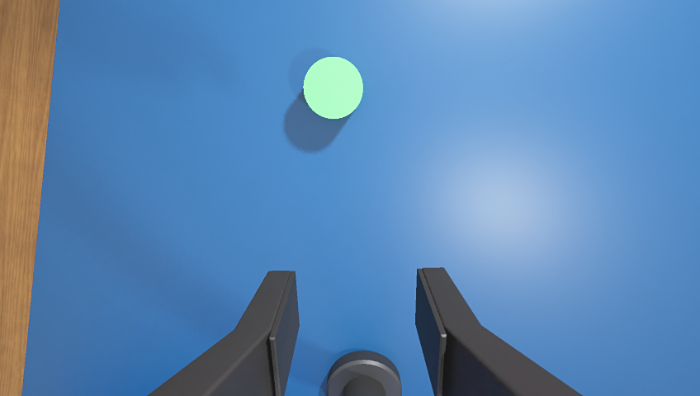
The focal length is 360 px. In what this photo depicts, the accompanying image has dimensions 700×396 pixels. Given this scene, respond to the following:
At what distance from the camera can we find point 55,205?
0.401 metres

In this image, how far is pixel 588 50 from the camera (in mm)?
352

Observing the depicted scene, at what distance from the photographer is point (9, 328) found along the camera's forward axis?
1396 mm

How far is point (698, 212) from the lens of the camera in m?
0.387

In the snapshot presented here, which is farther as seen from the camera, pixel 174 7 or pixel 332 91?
pixel 174 7

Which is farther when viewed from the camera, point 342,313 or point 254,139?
point 342,313

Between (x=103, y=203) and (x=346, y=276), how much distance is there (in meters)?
0.279

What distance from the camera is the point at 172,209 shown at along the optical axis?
0.399m

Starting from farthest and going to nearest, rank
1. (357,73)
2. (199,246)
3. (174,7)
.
1. (199,246)
2. (174,7)
3. (357,73)

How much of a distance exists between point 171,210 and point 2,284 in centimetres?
148.5

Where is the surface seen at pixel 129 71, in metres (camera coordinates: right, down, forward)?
(-0.222, -0.127, 0.365)

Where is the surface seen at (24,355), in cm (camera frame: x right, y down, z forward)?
(-127.5, 61.9, 142.4)

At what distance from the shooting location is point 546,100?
363 mm

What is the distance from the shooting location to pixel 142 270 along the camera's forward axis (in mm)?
417

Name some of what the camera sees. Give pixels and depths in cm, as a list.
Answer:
- cylinder (333,87): 32.7 cm

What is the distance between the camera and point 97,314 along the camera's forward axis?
0.432m

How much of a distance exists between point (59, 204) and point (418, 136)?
39.7 centimetres

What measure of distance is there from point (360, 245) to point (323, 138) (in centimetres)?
12.4
